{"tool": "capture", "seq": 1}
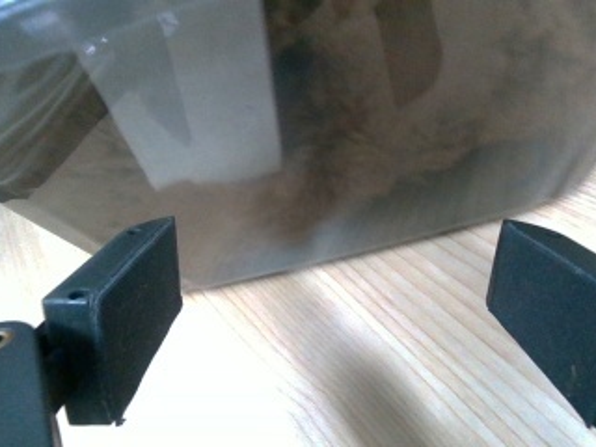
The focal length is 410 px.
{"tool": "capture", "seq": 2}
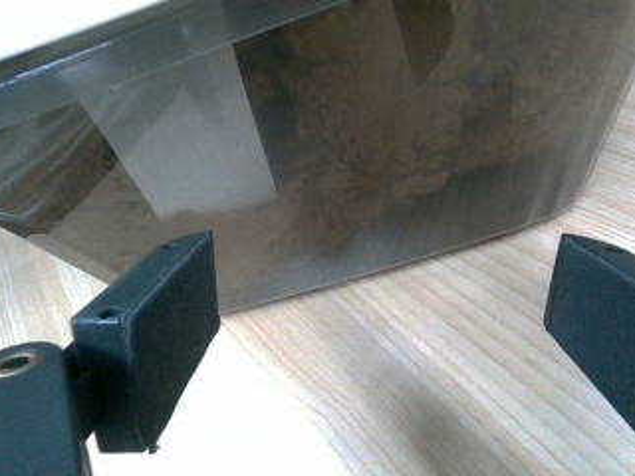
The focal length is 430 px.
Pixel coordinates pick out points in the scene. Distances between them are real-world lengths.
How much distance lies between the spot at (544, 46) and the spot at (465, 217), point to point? 6.6 centimetres.
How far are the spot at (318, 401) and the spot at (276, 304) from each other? 4.7 centimetres.
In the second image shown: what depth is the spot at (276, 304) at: 18.9 centimetres.
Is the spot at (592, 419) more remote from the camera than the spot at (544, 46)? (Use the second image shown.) Yes.
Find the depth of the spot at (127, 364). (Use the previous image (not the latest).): 7.1 centimetres.
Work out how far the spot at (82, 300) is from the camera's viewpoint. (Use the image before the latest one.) 6.2 centimetres.
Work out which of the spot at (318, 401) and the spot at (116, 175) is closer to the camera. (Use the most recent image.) The spot at (116, 175).
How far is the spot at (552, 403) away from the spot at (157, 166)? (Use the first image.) 13.3 centimetres.
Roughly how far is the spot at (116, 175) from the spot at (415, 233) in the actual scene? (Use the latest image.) 10.3 centimetres.
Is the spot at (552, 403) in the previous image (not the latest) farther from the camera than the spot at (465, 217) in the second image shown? No.
